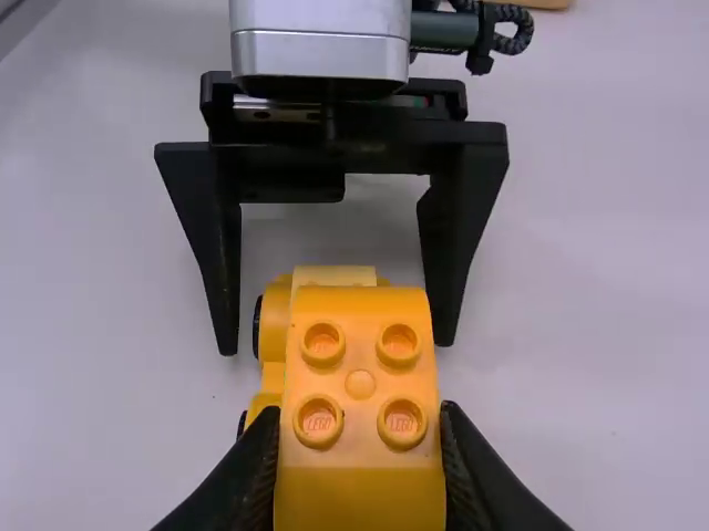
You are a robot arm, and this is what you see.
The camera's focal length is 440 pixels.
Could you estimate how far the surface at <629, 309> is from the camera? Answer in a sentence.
The scene depth at the surface at <629, 309> is 214 mm.
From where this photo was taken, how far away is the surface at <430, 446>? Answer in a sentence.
The surface at <430, 446> has a depth from the camera of 89 mm.
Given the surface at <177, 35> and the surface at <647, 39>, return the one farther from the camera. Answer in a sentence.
For the surface at <177, 35> versus the surface at <647, 39>, the deeper object is the surface at <647, 39>.
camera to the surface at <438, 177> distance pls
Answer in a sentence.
The distance between the lens and the surface at <438, 177> is 185 mm.
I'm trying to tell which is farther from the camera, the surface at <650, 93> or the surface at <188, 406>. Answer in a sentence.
When the surface at <650, 93> and the surface at <188, 406> are compared by camera distance, the farther is the surface at <650, 93>.
